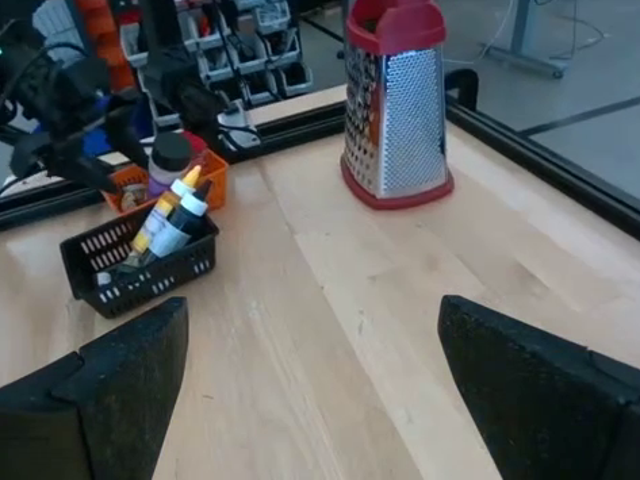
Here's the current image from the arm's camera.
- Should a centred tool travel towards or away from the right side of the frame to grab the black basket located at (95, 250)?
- away from
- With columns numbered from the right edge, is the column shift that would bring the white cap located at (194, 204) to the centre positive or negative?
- negative
